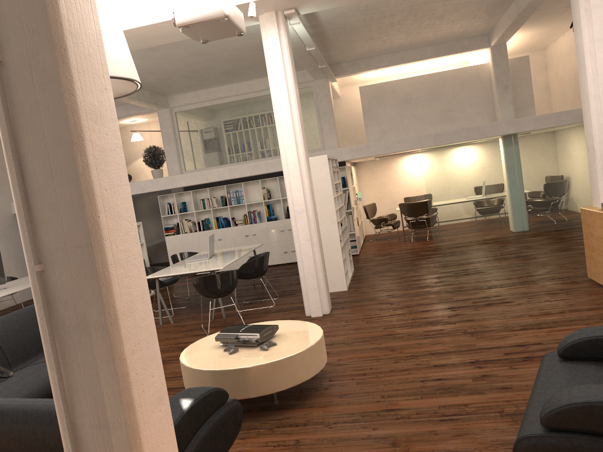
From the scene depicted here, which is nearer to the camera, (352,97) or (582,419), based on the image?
(582,419)

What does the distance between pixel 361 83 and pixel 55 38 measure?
16.8 m

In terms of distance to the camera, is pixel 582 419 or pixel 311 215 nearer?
pixel 582 419

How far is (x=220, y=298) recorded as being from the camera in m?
8.83

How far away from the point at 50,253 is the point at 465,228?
12784mm

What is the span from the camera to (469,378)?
5.37 metres

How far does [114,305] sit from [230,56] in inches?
413

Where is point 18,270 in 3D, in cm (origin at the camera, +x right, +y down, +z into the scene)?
(-844, 133, 1558)

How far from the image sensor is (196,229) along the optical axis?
15.2 metres

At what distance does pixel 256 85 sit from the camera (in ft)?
48.9

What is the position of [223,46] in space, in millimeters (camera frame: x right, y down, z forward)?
(-1645, -3792, 11008)

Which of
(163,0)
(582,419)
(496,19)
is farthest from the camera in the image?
(496,19)

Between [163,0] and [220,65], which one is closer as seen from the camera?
[163,0]

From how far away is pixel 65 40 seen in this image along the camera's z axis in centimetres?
230

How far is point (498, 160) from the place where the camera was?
44.6 ft

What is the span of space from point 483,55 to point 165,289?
1101cm

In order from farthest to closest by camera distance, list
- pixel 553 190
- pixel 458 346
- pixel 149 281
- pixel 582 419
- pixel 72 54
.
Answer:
pixel 553 190
pixel 149 281
pixel 458 346
pixel 582 419
pixel 72 54

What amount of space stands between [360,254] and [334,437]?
10155mm

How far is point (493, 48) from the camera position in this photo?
1377 centimetres

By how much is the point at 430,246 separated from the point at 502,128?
3.53 meters

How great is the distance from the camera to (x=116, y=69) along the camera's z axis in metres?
5.51

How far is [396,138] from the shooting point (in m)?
15.0

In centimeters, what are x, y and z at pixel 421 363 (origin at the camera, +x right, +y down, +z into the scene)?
(138, 158, 598)
